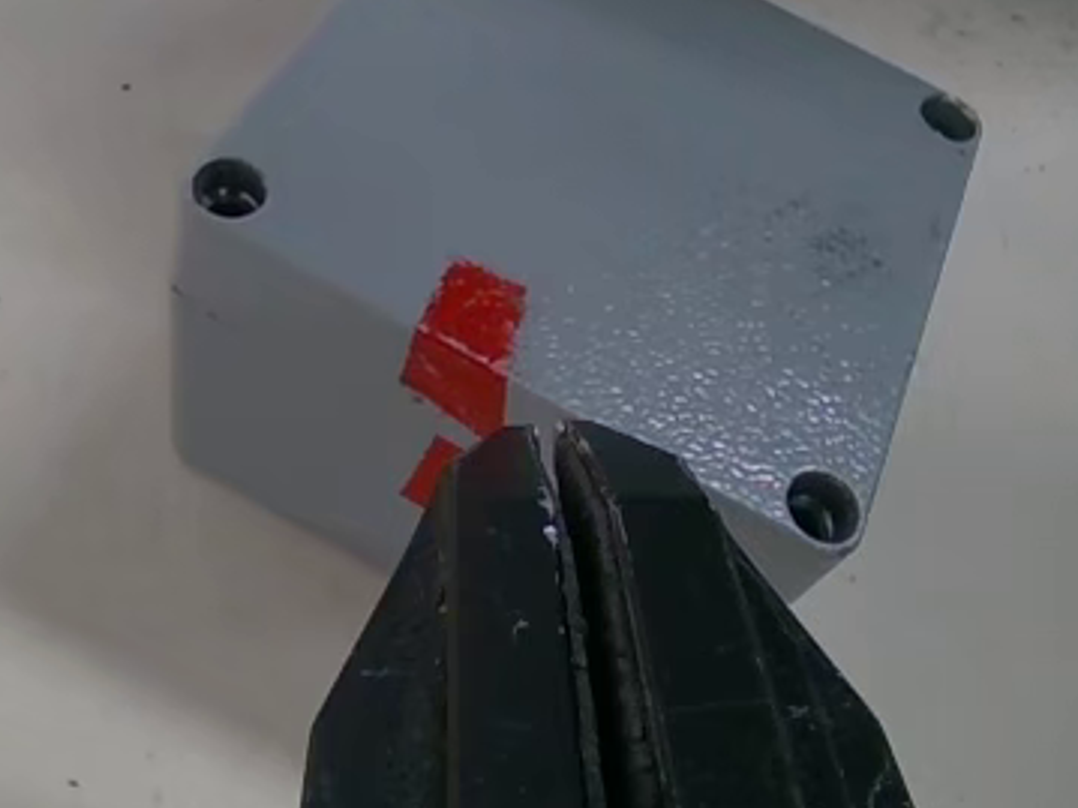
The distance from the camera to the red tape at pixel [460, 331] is 11cm.
